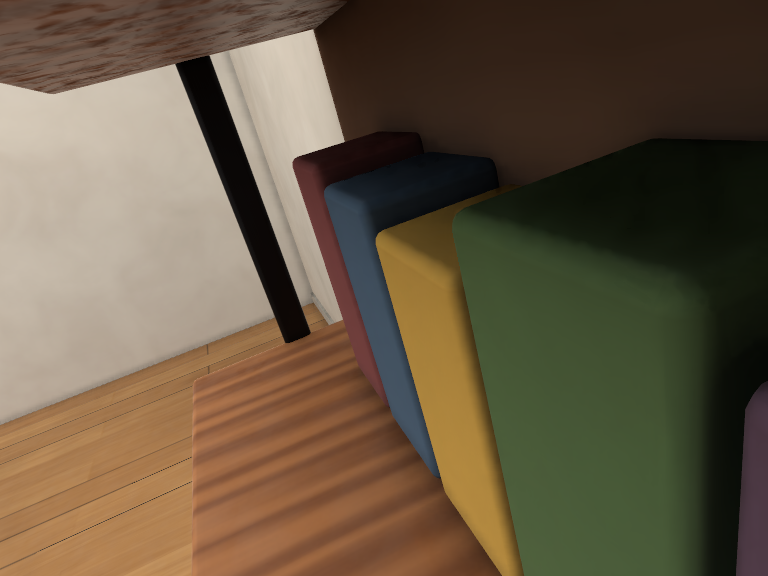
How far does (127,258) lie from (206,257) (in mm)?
346

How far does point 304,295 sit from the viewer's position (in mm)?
2614

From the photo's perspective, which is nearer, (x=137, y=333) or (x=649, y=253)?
(x=649, y=253)

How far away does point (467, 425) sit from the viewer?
31.9 centimetres

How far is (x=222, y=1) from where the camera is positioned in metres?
0.396

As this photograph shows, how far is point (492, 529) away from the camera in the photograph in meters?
0.357

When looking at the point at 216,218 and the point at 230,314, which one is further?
the point at 230,314

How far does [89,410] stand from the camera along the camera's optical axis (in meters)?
2.180

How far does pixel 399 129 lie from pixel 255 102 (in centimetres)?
158.2

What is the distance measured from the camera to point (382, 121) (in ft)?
2.001

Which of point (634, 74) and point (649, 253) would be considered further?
point (634, 74)

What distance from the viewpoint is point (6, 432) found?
2.193 metres

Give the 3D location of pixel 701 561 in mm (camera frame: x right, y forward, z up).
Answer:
(104, 158, -89)

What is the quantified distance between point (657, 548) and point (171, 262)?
244.2 cm

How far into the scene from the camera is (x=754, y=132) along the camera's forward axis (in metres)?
0.208

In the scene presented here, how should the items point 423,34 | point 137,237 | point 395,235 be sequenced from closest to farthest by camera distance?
point 395,235, point 423,34, point 137,237

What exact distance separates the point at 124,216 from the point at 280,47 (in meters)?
1.411

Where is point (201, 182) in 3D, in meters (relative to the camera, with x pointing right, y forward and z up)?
(-0.858, 2.267, 0.496)

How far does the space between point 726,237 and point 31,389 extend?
2815mm

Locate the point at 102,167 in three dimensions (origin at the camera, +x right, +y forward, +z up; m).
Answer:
(-1.231, 2.110, 0.527)

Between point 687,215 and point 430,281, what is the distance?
0.146m

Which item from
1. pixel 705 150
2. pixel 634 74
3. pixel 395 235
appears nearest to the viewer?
pixel 705 150

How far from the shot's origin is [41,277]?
215.4 centimetres
